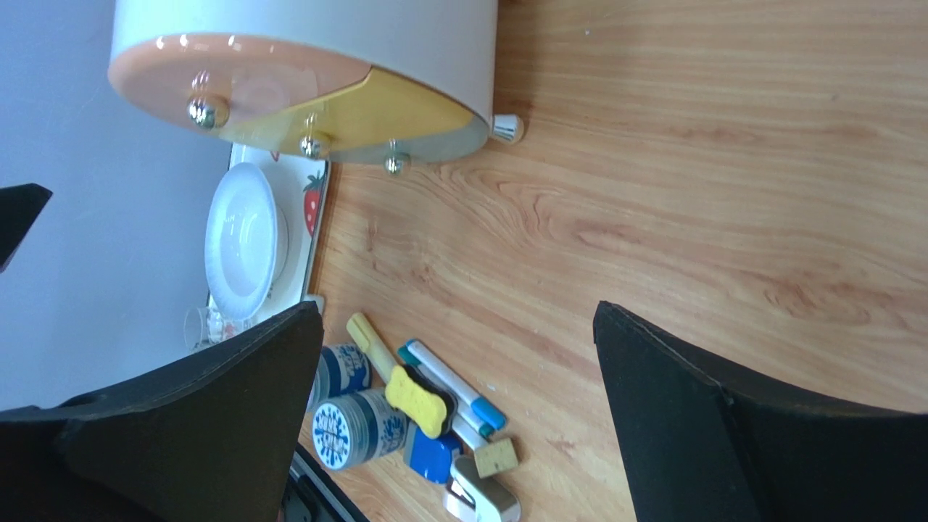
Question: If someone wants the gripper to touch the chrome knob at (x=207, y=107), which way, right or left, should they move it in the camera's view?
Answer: left

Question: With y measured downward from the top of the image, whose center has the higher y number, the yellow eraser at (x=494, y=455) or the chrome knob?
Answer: the yellow eraser

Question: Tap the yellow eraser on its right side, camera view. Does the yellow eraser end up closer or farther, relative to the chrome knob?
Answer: closer

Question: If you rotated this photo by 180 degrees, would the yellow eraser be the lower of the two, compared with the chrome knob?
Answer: no

